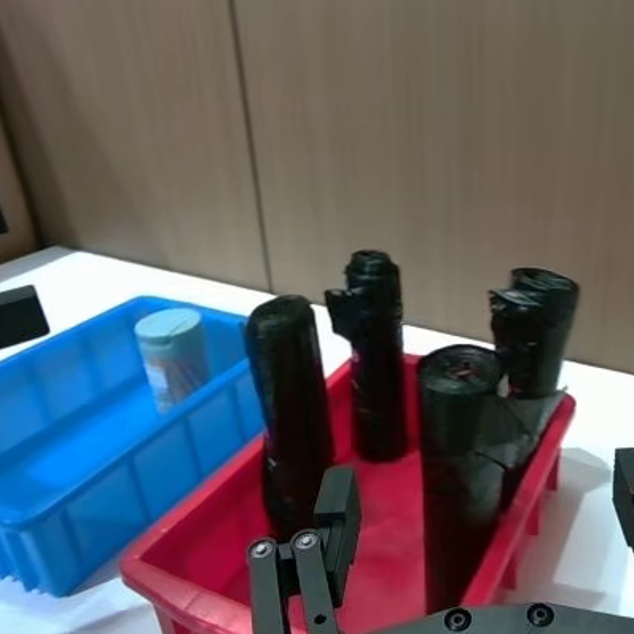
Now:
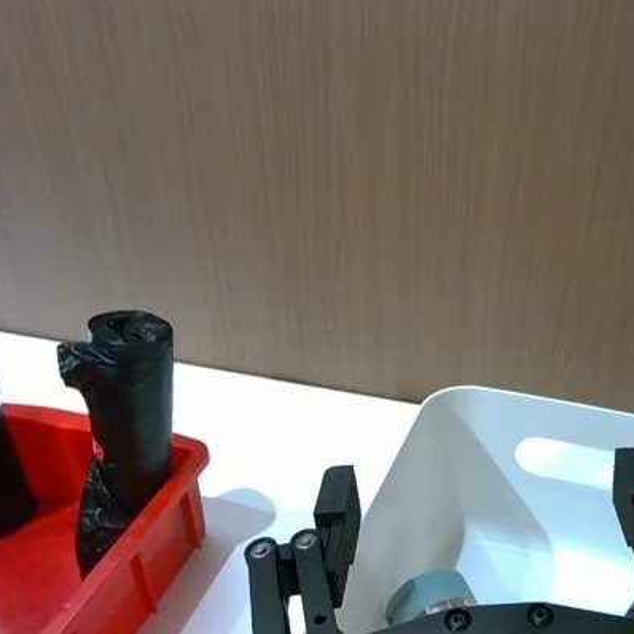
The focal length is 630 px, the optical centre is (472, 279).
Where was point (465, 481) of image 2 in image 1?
out of view
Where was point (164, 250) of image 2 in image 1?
[485, 239]
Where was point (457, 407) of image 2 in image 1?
out of view
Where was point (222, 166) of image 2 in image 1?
[554, 163]
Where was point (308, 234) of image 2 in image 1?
[626, 226]
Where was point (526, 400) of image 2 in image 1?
out of view
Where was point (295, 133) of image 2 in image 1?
[631, 133]
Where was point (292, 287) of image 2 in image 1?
[601, 275]
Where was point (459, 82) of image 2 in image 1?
out of view
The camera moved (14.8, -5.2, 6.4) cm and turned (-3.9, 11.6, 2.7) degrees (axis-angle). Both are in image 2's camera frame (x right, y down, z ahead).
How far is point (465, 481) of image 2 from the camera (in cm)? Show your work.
Match in image 1: out of view, so can't triangulate
Estimated depth: about 40.5 cm
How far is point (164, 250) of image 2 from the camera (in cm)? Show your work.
Match in image 1: (485, 239)
Lens distortion: small
Corrected for the turn = (485, 239) rotated by (3.9, -11.6, -2.7) degrees = (353, 197)
Shift in x = 353 - 164 = 189 px
Pixels from centre = 353 - 472 = -119 px
Depth = (focal length * move right - pixels from centre * move ahead) / shift = (630 * 14.8 - (-119) * 6.4) / 189 = (9324 - (-761.6)) / 189 = 10085.6 / 189 = 53.4 cm
